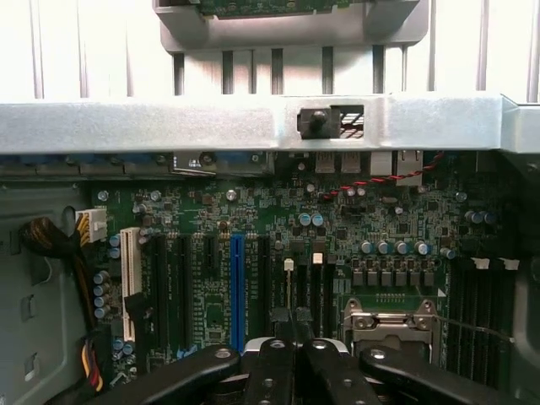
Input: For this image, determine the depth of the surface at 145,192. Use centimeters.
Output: Estimated at 25.9 cm.
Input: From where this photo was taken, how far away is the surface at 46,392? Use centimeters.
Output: Roughly 22.3 cm from the viewpoint.
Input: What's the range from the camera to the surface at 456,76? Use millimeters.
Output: Close to 251 mm.
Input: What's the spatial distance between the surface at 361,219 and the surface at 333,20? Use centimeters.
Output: My estimate is 15.6 cm.
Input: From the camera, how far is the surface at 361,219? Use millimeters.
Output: Somewhere near 252 mm.
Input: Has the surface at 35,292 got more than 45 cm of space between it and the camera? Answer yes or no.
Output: no
